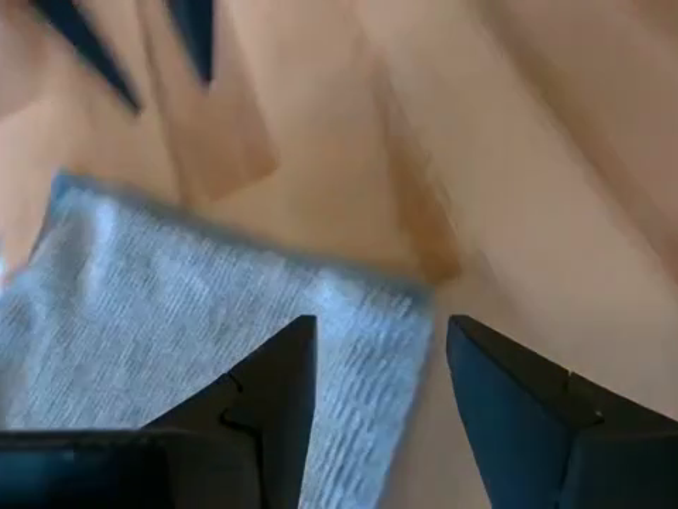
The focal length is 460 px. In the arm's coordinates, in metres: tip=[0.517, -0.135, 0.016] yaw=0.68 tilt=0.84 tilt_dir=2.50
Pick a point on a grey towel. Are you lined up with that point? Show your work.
Grey towel: pixel (149, 297)
Spot straight below the gripper: (404, 358)
Offset right in the picture ≈ -0.087 m
Offset up in the picture ≈ 0.027 m
Picture right, in the arm's axes = (cos(yaw), sin(yaw)) = (cos(0.68), sin(0.68)) = (0.778, 0.629)
Picture up, in the arm's axes = (-sin(yaw), cos(yaw)) = (-0.629, 0.778)
Move = offset right · picture right + offset up · picture up = -0.087 · (0.778, 0.629) + 0.027 · (-0.629, 0.778) = (-0.085, -0.034) m
Target = tip + move = (0.517, -0.135) + (-0.085, -0.034) = (0.432, -0.169) m
Distance to move = √((-0.085)² + (-0.034)²) = 0.092 m
Lined up (within 0.02 m)? 0.092 ≥ 0.02, so no
